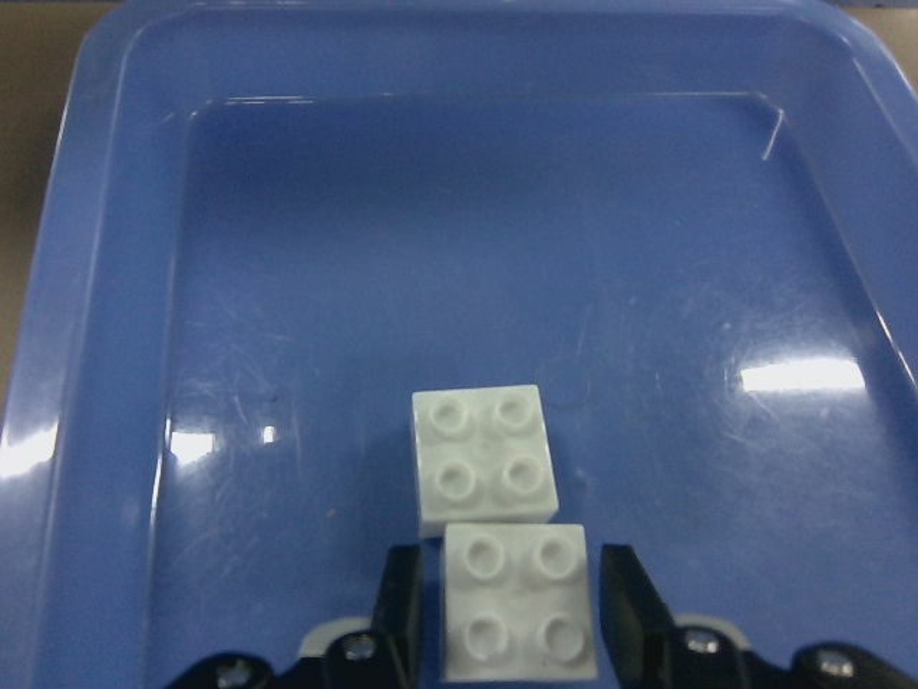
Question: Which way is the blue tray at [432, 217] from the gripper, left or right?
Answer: left

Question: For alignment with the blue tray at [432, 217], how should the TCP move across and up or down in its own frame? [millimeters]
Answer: left by 22 mm, up by 94 mm

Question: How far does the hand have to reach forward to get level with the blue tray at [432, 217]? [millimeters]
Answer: 62 mm

